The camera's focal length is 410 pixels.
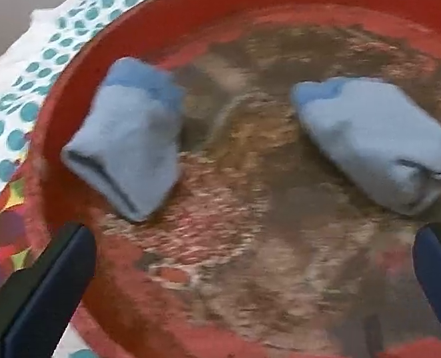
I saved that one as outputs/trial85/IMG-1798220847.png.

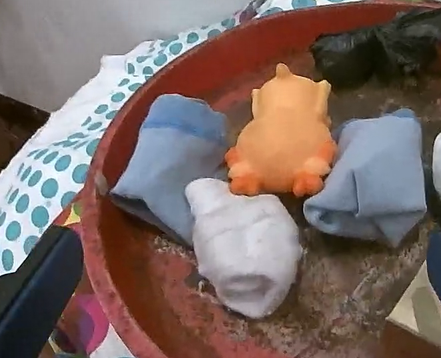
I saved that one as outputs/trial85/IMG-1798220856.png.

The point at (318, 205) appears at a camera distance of 18 centimetres.
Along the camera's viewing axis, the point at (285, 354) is 17 centimetres out.
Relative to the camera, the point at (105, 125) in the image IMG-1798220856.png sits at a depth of 58 centimetres.
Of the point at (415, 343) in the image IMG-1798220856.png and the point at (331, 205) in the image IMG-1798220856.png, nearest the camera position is the point at (415, 343) in the image IMG-1798220856.png.
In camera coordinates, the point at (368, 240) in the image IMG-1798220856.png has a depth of 20 centimetres.
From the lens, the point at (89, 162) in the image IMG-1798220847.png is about 20 centimetres away.
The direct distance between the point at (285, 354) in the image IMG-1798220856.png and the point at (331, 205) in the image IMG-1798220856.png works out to 7 centimetres.
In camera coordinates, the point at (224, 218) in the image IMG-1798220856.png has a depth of 18 centimetres.
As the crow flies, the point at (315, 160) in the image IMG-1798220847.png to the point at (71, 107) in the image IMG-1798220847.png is 14 centimetres.
